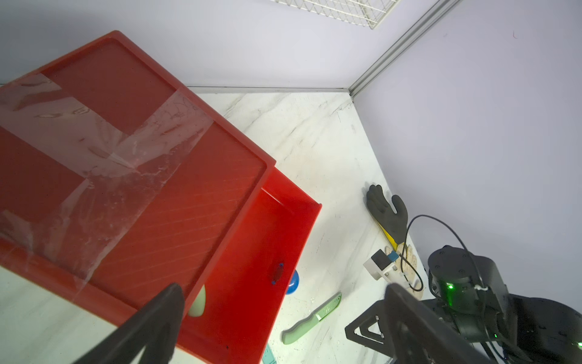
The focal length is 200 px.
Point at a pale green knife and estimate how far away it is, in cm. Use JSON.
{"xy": [292, 335], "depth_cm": 40.4}
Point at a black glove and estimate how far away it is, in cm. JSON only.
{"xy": [393, 221], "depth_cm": 62.2}
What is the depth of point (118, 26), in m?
0.32
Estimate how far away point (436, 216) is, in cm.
64.5
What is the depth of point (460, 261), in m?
0.29
